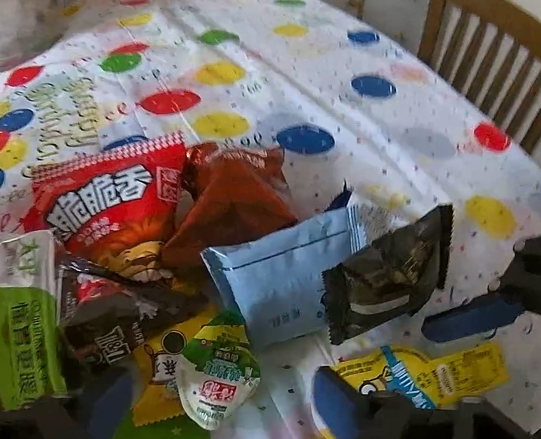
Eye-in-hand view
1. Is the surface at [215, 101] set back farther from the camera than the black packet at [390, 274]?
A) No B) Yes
B) Yes
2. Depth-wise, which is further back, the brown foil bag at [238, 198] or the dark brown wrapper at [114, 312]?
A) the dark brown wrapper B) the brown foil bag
B) the brown foil bag
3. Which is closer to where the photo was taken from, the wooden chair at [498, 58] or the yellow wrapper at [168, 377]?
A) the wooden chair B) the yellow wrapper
B) the yellow wrapper
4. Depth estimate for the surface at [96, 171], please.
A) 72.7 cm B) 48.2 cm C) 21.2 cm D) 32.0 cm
C) 21.2 cm
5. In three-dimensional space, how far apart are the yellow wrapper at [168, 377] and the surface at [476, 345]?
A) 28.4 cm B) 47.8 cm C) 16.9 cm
C) 16.9 cm
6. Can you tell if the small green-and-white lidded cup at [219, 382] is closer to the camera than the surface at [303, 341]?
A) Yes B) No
A) Yes
